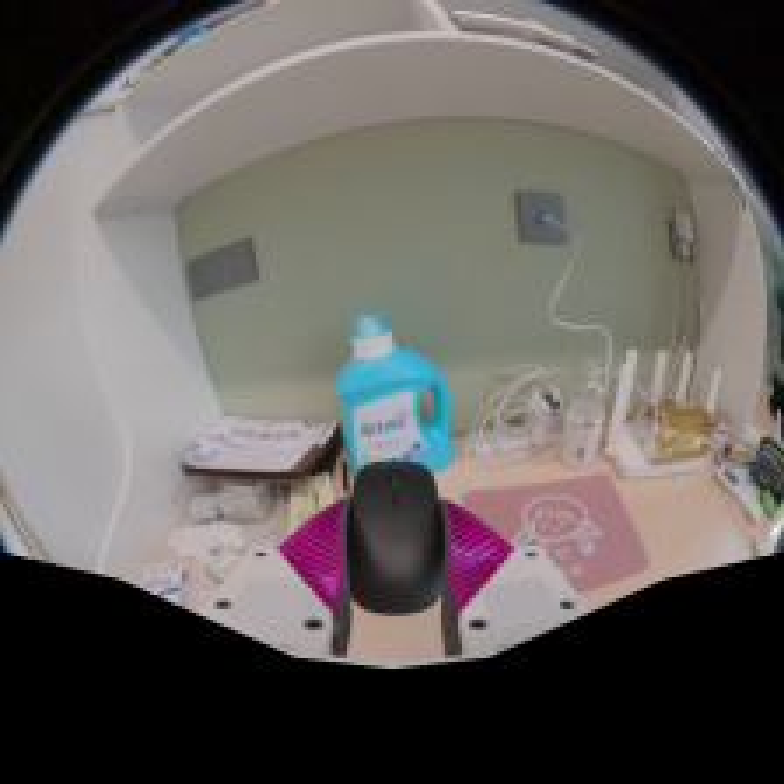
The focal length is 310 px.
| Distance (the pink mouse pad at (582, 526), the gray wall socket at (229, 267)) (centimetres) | 74.4 |
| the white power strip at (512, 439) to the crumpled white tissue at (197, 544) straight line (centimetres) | 58.0 |
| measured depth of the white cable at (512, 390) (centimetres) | 44.8 |
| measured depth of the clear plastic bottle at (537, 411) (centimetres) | 47.6 |
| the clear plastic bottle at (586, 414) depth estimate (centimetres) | 40.6 |
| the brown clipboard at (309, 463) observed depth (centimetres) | 44.7 |
